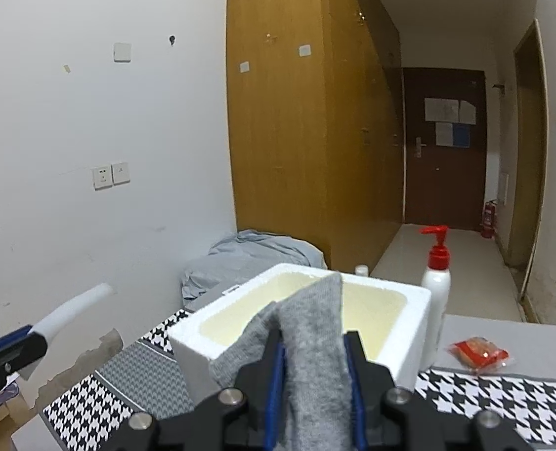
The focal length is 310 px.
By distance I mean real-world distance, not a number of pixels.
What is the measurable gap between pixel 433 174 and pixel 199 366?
3801 mm

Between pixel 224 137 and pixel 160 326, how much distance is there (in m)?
1.307

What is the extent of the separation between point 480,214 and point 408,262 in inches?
60.10

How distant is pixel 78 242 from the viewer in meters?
0.969

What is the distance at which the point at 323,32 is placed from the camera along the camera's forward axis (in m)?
1.258

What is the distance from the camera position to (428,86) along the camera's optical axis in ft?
10.224

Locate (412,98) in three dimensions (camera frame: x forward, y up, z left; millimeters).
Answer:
(3268, 1627, -1610)

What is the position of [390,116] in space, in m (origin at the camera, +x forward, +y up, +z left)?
(2.674, 1.088, -1.053)

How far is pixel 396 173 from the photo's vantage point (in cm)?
305.9

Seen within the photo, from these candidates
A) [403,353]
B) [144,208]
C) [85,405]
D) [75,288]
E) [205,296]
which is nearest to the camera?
[403,353]

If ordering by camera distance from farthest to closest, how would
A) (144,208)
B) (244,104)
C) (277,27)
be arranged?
(244,104) → (277,27) → (144,208)

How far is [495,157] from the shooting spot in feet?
9.476

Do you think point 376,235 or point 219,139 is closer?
point 219,139

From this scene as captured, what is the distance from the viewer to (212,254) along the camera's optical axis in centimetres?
158.4

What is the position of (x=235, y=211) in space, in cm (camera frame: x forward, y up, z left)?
(178.8, 8.2, 25.2)

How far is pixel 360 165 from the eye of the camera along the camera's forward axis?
188.6 centimetres

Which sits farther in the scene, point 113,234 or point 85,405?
point 113,234

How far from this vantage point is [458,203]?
3277 mm

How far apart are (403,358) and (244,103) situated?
63.47 inches

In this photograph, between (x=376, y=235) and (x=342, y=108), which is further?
(x=376, y=235)

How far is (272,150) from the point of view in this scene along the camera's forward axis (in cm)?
156.0

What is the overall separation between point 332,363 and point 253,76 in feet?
5.433

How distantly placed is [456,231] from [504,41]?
7.911ft
